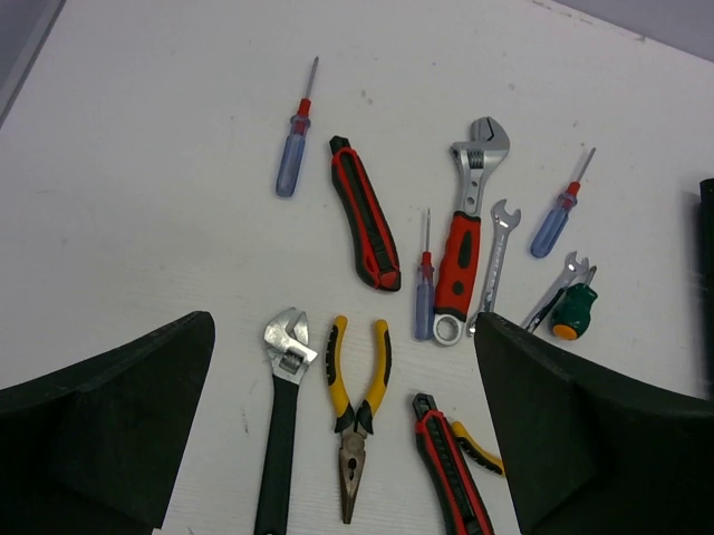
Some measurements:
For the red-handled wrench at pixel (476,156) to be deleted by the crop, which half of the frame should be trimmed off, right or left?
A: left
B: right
B: right
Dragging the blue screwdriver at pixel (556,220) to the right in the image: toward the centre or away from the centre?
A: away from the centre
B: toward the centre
A: away from the centre
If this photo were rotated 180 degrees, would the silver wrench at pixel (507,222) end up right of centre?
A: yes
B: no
B: no
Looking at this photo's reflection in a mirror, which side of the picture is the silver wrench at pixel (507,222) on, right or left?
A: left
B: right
A: left
